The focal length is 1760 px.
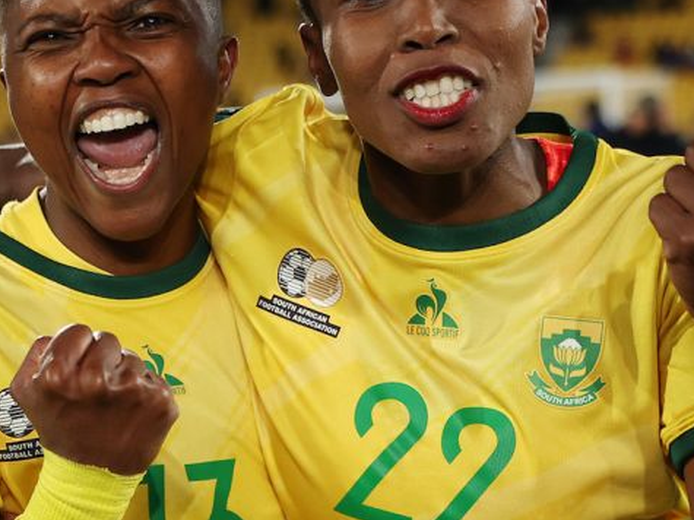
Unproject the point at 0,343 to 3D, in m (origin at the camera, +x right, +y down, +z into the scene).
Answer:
(-0.46, 0.11, 2.34)

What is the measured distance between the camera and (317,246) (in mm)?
2510

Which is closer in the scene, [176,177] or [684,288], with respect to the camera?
[684,288]

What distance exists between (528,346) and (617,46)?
111ft

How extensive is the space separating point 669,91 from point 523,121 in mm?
31086

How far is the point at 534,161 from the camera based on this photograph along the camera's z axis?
2588 mm

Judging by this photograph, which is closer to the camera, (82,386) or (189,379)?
(82,386)

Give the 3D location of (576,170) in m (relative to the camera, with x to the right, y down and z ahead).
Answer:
(0.32, -0.13, 2.50)

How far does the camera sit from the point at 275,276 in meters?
2.50

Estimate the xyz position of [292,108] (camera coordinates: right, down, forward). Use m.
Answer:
(-0.09, -0.24, 2.80)

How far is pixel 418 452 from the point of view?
2315 millimetres

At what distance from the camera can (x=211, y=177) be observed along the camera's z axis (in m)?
2.67

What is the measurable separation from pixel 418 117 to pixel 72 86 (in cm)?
47

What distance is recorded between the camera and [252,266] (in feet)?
8.26

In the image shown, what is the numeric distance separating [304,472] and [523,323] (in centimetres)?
36

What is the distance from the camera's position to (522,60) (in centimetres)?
245

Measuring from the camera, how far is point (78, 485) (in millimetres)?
2056

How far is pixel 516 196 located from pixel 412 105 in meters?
0.23

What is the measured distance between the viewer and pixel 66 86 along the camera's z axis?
239 centimetres

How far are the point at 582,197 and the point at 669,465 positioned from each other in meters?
0.39
